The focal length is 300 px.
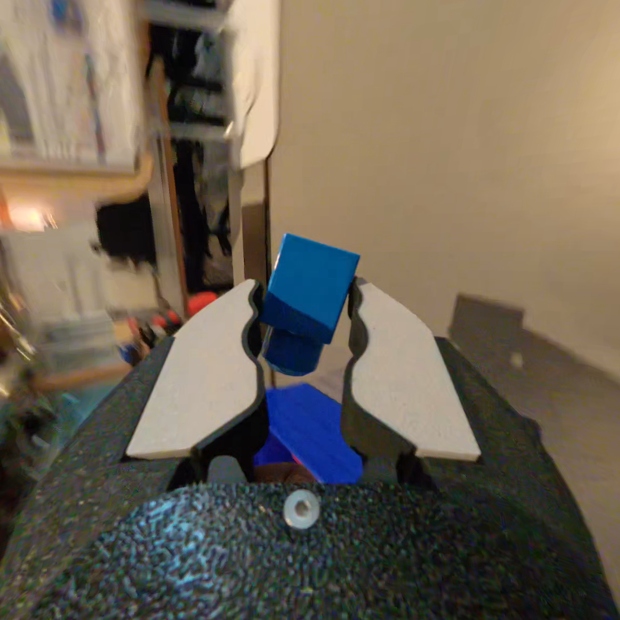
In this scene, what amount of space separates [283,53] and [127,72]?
210mm

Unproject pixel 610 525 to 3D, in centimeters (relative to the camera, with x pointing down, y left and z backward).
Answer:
(12.1, -16.8, -17.0)

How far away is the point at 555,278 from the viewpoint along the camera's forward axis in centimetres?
17.3

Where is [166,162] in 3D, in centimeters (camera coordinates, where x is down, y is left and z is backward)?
(-70.7, 68.8, -140.4)

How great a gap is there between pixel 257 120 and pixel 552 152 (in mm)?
390

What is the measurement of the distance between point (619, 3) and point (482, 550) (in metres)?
0.23

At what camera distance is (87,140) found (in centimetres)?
39.5

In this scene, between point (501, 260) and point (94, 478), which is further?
point (501, 260)

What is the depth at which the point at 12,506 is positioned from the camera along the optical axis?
4593mm

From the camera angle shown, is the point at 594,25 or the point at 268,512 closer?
the point at 268,512

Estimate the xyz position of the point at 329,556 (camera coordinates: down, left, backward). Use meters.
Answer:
(0.037, -0.003, -0.045)

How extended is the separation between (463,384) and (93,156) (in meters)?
0.52

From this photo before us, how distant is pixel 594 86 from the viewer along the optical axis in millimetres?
150

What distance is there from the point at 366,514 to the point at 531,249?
0.19 meters

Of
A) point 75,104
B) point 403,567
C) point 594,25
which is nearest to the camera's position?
point 403,567

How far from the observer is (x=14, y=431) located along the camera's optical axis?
4.88 meters

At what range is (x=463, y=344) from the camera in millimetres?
225

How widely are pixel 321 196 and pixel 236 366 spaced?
11.66 inches

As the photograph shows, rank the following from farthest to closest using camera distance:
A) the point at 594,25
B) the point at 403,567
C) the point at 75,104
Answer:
the point at 75,104 → the point at 594,25 → the point at 403,567

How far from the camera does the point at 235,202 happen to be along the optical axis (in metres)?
0.55

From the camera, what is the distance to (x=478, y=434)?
0.07 metres

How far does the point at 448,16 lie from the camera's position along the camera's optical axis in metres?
0.20

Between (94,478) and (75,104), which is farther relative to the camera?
(75,104)
